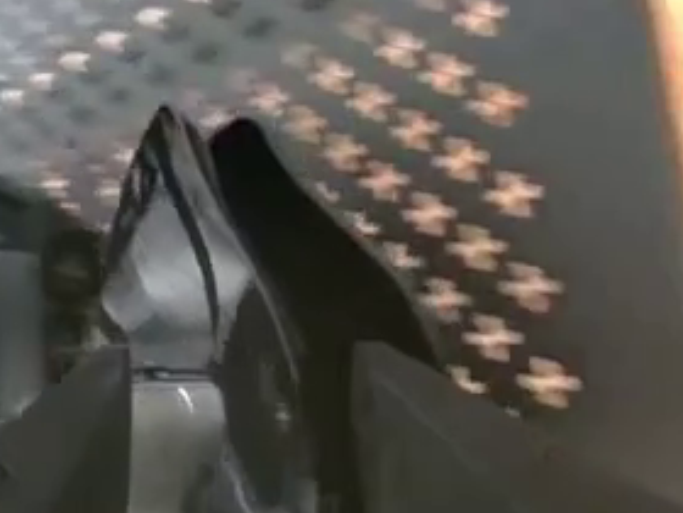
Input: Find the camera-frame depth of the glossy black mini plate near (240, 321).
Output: About 12.9 centimeters.
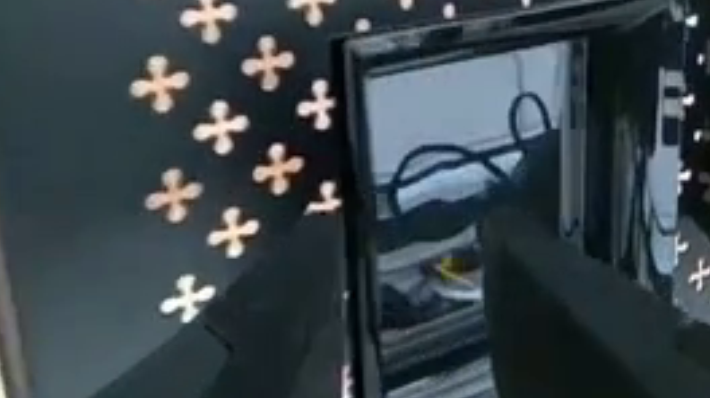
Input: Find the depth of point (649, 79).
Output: About 14.0 centimeters.
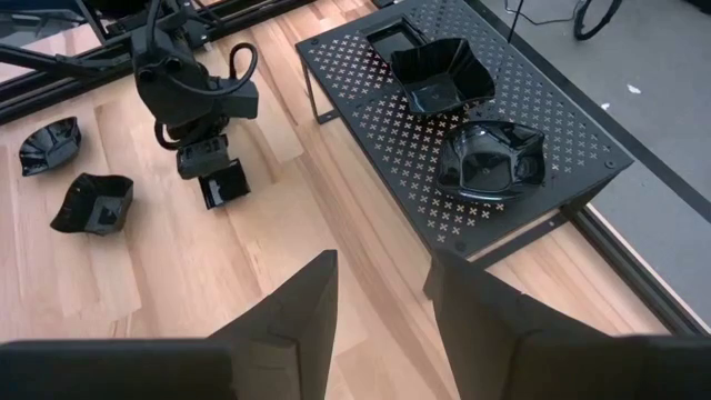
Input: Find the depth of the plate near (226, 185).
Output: About 48.5 centimeters.
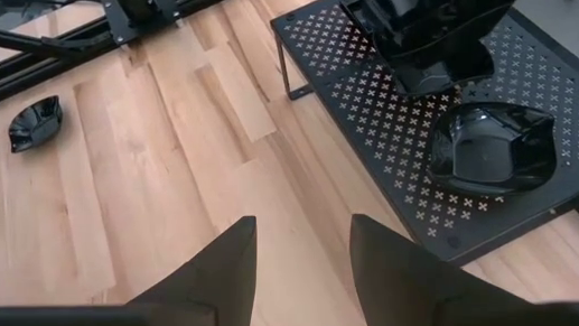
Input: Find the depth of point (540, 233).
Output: About 41.6 centimeters.
